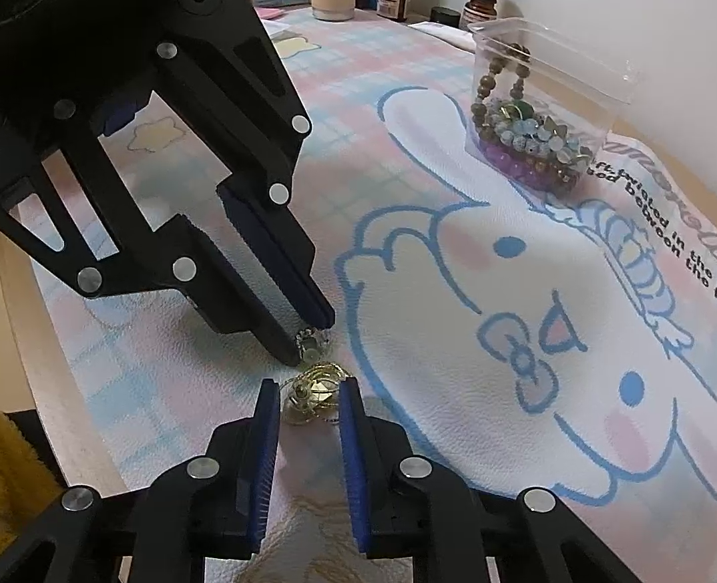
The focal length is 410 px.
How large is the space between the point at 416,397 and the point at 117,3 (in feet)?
0.486

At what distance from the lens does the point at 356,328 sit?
15.2 centimetres

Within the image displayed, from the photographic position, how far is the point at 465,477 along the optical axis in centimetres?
12.2

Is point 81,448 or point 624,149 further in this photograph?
point 624,149

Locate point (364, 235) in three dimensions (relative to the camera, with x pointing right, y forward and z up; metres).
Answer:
(0.003, 0.182, 0.025)

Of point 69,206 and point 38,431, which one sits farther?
point 38,431

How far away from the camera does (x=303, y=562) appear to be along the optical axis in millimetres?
100

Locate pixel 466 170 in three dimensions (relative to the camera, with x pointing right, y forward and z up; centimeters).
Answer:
(6.2, 22.1, 6.8)

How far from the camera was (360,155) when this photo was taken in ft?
0.708

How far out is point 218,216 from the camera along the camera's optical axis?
0.586 feet

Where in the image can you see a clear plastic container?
[545,97]

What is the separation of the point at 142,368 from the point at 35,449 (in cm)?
25.3

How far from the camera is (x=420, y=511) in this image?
7.2 centimetres

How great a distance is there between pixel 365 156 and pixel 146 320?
14.1 cm

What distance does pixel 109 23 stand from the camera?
0.080 metres

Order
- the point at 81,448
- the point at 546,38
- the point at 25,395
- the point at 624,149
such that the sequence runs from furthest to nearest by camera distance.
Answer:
the point at 25,395
the point at 624,149
the point at 546,38
the point at 81,448

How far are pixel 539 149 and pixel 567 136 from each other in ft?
0.064

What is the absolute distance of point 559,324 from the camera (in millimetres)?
158
